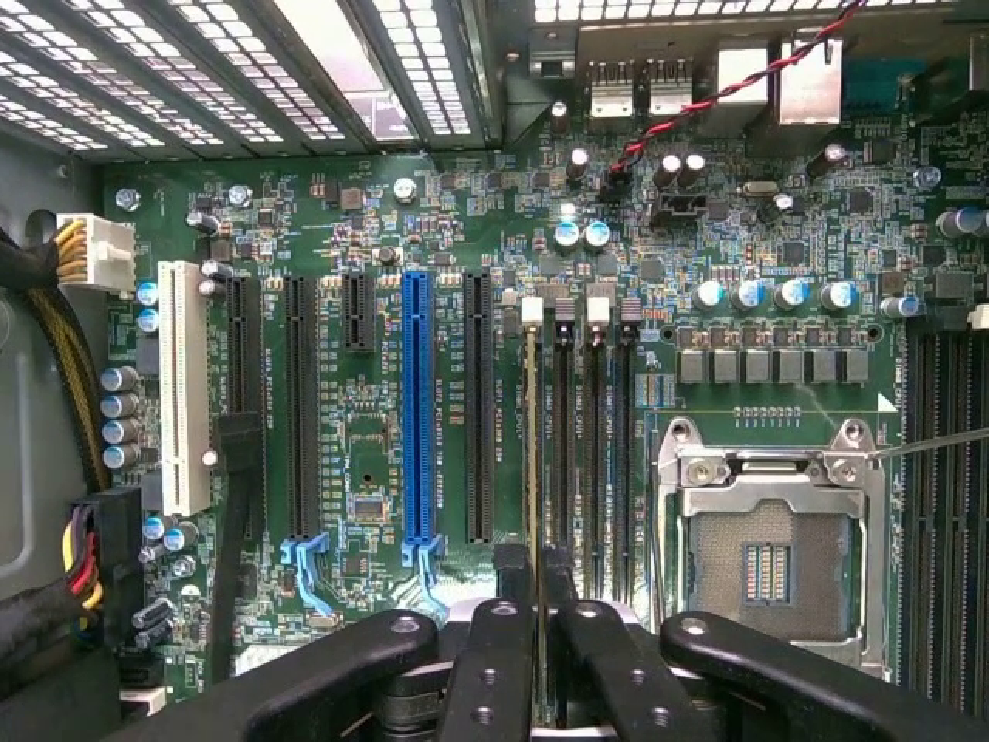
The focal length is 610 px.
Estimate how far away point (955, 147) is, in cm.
19.7
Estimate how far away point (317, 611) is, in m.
0.217
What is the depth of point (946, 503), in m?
0.198
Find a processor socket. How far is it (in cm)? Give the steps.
Pixel: (767, 566)
Edges: (660, 546), (885, 548)
Apparent size = √((885 - 660)² + (548 - 546)²) = 225 px
Actual size ≈ 7.4 cm
Distance from the camera = focal length × actual size / apparent size = 610 × 7.4 / 225 = 20.1 cm
